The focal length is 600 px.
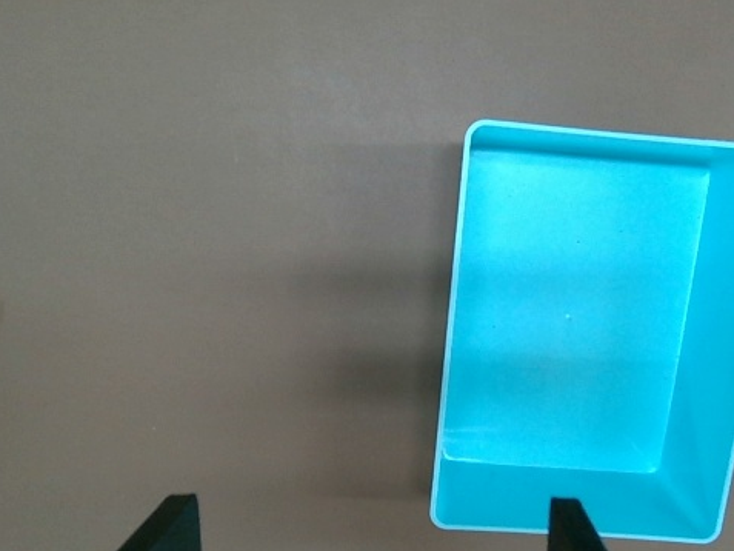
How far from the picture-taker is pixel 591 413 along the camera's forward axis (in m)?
0.55

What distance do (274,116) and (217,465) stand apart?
333 millimetres

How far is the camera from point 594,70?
1.658 ft

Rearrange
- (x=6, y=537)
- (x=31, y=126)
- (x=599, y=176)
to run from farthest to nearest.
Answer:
(x=6, y=537) → (x=31, y=126) → (x=599, y=176)

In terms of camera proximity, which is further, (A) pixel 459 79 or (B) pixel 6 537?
(B) pixel 6 537

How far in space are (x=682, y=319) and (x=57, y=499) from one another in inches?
24.60

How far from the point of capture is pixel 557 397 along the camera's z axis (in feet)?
1.79

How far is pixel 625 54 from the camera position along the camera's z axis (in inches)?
19.75

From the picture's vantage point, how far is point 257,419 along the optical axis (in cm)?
57.3

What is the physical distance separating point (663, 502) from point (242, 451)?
1.290 ft

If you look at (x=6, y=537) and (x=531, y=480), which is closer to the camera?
(x=531, y=480)

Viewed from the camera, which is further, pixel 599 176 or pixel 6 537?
pixel 6 537

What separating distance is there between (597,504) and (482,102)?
36.7 cm

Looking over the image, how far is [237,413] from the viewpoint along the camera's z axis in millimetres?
574

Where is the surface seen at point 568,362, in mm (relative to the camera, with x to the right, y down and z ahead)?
(189, 81, 541)

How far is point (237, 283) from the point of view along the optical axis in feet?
1.82

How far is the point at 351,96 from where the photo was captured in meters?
0.52

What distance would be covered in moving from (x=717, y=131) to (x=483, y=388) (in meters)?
0.31

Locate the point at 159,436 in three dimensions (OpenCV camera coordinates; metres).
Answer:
(-0.198, 0.155, 0.583)

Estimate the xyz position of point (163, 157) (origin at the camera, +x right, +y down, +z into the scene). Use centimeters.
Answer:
(-17.7, -10.3, 54.4)

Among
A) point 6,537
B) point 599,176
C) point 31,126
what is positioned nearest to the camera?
point 599,176

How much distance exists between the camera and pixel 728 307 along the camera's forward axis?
0.46m

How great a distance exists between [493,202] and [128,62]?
0.34m
